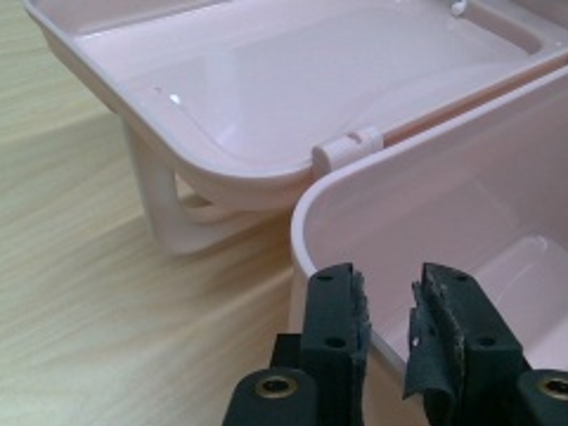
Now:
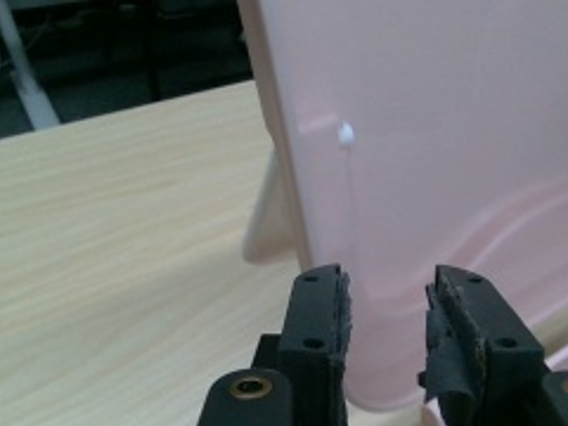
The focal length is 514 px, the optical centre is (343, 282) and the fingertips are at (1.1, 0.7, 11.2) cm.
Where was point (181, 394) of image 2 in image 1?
[77, 250]
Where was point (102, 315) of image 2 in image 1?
out of view
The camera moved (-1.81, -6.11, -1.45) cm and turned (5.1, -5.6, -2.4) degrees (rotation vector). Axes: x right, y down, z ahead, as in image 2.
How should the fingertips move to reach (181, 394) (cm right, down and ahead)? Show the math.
Match in image 1: (77, 250)
Lens distortion: small
Without the rotation = (77, 250) rotated by (-5.1, 5.6, 2.4) degrees = (139, 287)
Shift in y = 287 - 394 = -107 px
Pixels from centre = 287 - 282 = 5 px
Depth = (focal length * move down - pixels from centre * move ahead) / shift = (514 * (-6.11) - 5 * (-1.45)) / (-107) = (-3140.54 - (-7.25)) / (-107) = -3133.29 / (-107) = 29.3 cm
Right of the camera = (x - centre x) * depth / focal length = (181 - 343) * 29.3 / 514 = -9.2 cm
Down from the camera = (y - centre y) * depth / focal length = (394 - 282) * 29.3 / 514 = 6.4 cm
Offset = (right, down, depth) - fingertips = (-9.2, 6.4, 29.3) - (1.1, 0.7, 11.2) = (-10.3, 5.7, 18.1) cm
Between the fingers? no
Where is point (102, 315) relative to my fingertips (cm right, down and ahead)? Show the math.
Match in image 1: out of view, so can't triangulate
Estimated depth: about 31.8 cm
Right of the camera = (x - centre x) * depth / focal length = (102 - 343) * 31.8 / 514 = -14.9 cm
Down from the camera = (y - centre y) * depth / focal length = (315 - 282) * 31.8 / 514 = 2.0 cm
Offset = (right, down, depth) - fingertips = (-14.9, 2.0, 31.8) - (1.1, 0.7, 11.2) = (-16.0, 1.3, 20.6) cm
Between the fingers? no
